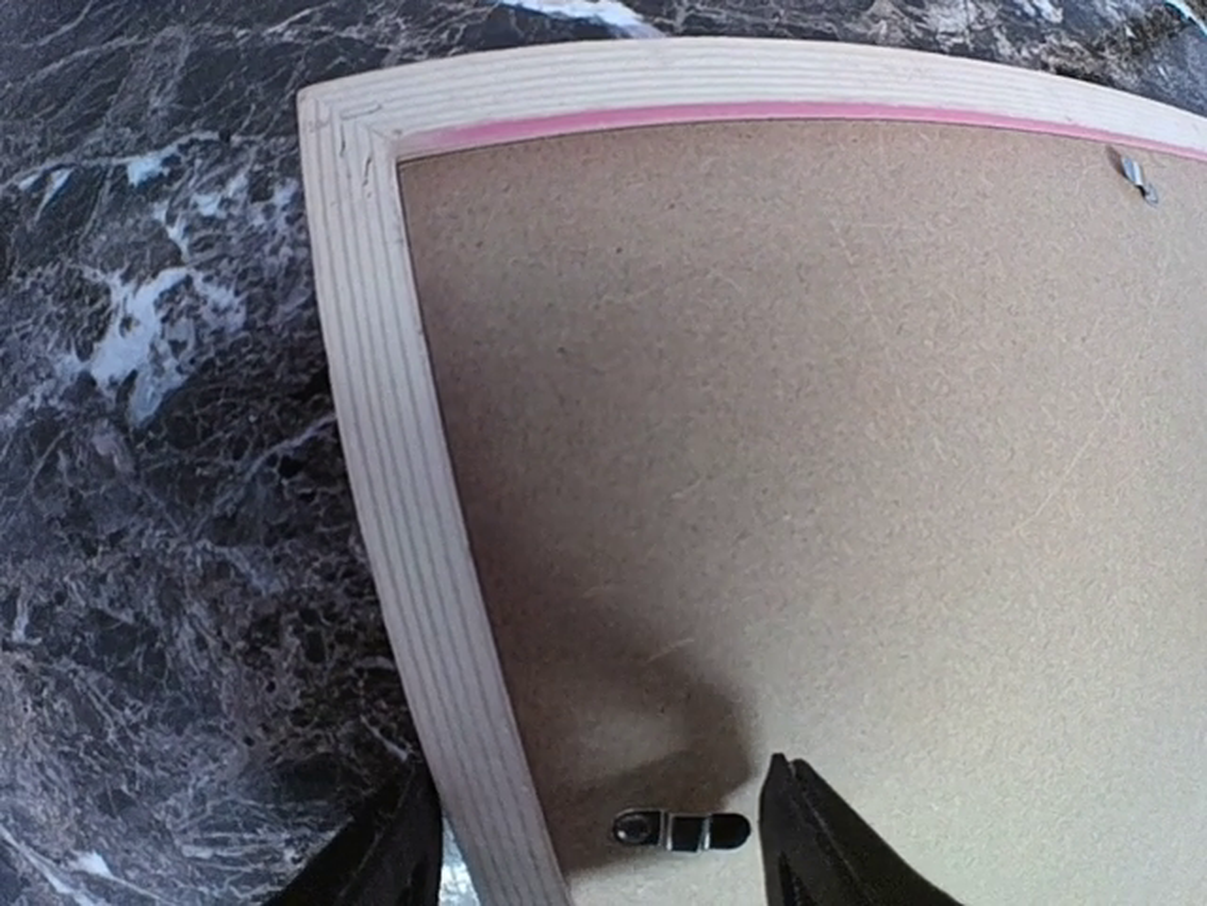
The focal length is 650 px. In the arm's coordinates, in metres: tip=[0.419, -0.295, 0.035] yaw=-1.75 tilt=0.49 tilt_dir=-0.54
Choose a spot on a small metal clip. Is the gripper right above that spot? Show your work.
Small metal clip: pixel (672, 831)
Going straight down, the gripper lands at: (592, 775)
Gap right in the image ≈ 0.012 m
Gap up in the image ≈ -0.010 m
Image right, in the arm's axes = (cos(yaw), sin(yaw)) = (cos(-1.75), sin(-1.75)) = (-0.178, -0.984)
Image up, in the arm's axes = (-sin(yaw), cos(yaw)) = (0.984, -0.178)
Move = gap right * image right + gap up * image up = 0.012 * (-0.178, -0.984) + (-0.010) * (0.984, -0.178) = (-0.012, -0.010) m
New position = tip + move = (0.419, -0.295) + (-0.012, -0.010) = (0.407, -0.305) m
Distance to move = sqrt((-0.012)^2 + (-0.010)^2) = 0.016 m
Lined up (within 0.02 m)? 0.016 < 0.02, so yes
